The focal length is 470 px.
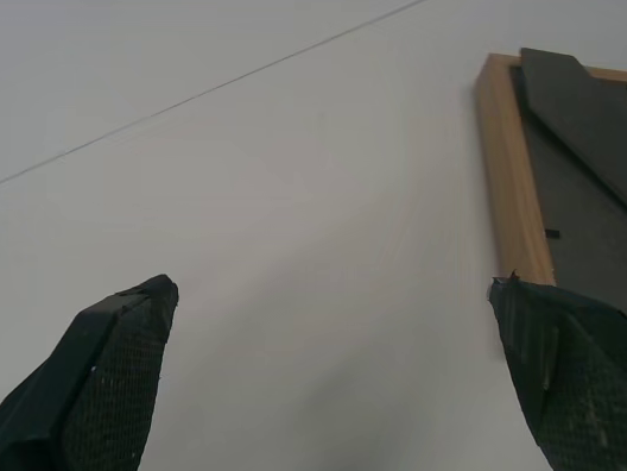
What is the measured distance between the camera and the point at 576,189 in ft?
0.699

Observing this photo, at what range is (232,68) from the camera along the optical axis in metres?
0.282

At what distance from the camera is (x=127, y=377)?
0.073 meters

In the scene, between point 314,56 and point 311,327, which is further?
point 314,56

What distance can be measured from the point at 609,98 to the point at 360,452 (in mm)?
214

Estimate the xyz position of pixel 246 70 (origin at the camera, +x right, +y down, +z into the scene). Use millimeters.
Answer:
(-40, -98, 281)

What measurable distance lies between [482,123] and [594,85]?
57mm

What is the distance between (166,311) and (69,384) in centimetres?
3.7

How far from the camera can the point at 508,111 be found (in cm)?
23.5

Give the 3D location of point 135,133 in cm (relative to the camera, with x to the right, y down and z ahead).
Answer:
(-9.7, -5.5, 25.2)

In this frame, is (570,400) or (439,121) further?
(439,121)

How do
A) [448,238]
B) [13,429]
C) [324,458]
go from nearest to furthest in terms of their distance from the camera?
[13,429] < [324,458] < [448,238]

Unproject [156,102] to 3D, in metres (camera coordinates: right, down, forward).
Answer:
(-0.090, -0.076, 0.265)

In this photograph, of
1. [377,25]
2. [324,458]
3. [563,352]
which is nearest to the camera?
[563,352]

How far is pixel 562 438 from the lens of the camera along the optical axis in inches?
2.96

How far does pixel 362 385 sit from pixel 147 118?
7.25 inches

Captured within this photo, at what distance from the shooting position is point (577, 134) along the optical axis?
0.223 m

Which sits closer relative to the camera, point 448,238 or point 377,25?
point 448,238

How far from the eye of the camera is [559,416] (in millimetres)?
76

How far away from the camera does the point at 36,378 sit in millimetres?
61

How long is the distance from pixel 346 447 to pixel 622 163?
17.7cm

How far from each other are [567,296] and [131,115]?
24.3 centimetres

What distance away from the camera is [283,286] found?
0.201 m
